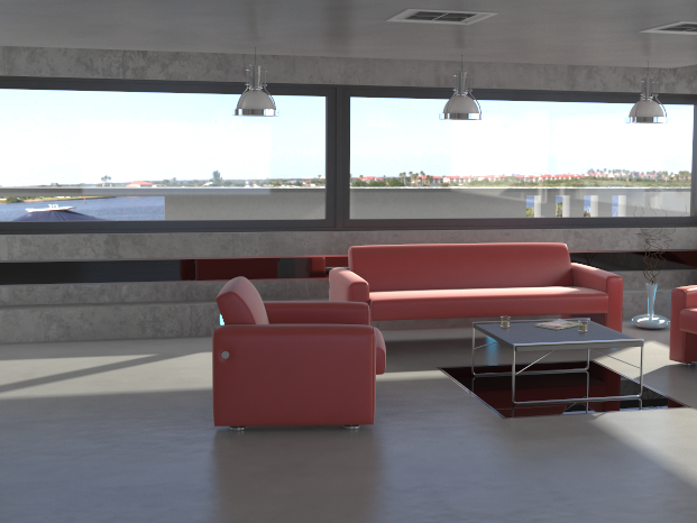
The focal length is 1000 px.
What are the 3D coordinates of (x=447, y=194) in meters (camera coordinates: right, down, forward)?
(1.05, -0.71, 10.53)

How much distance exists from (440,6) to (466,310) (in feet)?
12.0

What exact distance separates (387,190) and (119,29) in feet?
12.9

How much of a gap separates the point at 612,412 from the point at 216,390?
2724 millimetres

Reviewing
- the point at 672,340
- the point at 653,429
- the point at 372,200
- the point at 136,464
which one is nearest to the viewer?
the point at 136,464

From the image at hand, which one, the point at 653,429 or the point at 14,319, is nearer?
the point at 653,429

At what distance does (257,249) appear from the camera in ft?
33.0

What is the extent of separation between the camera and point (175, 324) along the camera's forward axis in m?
9.67

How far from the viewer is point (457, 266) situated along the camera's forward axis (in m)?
9.59

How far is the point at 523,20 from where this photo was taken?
6.28 metres

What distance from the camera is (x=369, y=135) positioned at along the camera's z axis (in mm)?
10297

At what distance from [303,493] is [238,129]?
545 cm

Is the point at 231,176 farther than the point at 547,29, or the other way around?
the point at 231,176

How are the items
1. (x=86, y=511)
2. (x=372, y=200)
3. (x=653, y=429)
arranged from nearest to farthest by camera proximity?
1. (x=86, y=511)
2. (x=653, y=429)
3. (x=372, y=200)

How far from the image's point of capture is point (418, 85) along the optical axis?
10.2 meters

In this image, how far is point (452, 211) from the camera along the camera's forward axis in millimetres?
10569

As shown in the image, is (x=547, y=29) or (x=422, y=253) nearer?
(x=547, y=29)

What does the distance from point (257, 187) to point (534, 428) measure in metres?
4.61

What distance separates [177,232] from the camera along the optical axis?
996cm

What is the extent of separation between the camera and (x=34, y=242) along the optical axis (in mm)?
9643

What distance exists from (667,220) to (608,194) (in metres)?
0.76

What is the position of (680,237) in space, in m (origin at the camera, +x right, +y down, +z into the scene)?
(3.72, -0.27, 10.96)

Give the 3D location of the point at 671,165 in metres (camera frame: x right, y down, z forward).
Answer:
(3.64, -1.08, 11.00)
